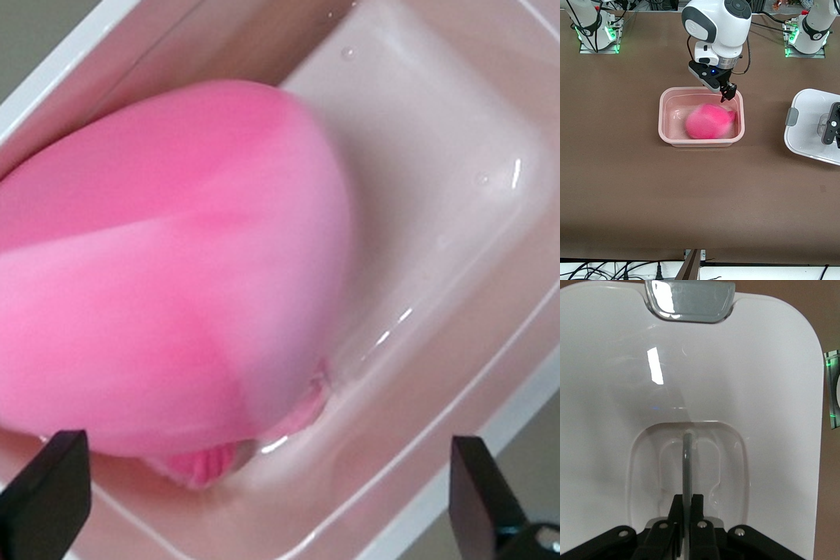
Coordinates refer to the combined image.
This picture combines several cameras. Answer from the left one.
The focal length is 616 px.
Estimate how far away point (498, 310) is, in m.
0.343
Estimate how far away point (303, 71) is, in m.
0.387
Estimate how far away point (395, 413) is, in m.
0.350
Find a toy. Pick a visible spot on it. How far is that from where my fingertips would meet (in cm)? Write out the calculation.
Where the fingertips would meet: at (276, 448), depth: about 16.4 cm
Toy: at (138, 286), depth: about 24.6 cm
Forward = object depth - fingertip depth = 24.6 - 16.4 = 8.2 cm
Right of the fingertips: about -6.0 cm
Down from the fingertips: about -3.5 cm
Straight-line distance = sqrt(forward^2 + right^2 + down^2) = sqrt(8.2^2 + (-6.0)^2 + (-3.5)^2) = 10.7 cm
